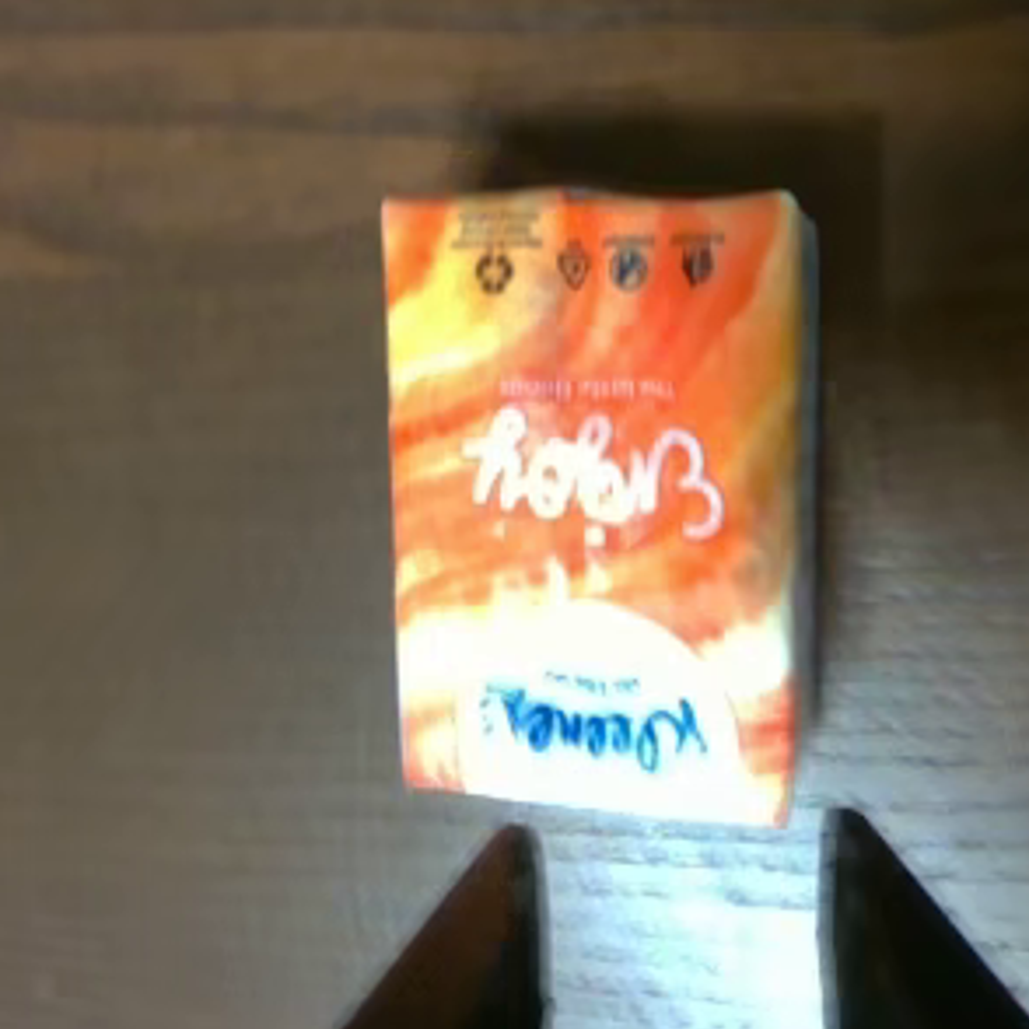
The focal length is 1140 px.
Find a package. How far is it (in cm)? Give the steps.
Pixel: (603, 316)
Opposite edges: (598, 197), (598, 806)
Span in the image = 806 - 197 = 609 px
True span ~ 7.2 cm
Depth = focal length * true span / span in the image = 1140 * 7.2 / 609 = 13.5 cm
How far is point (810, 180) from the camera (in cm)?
14.9
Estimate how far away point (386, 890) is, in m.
0.178
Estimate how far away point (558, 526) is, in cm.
13.3
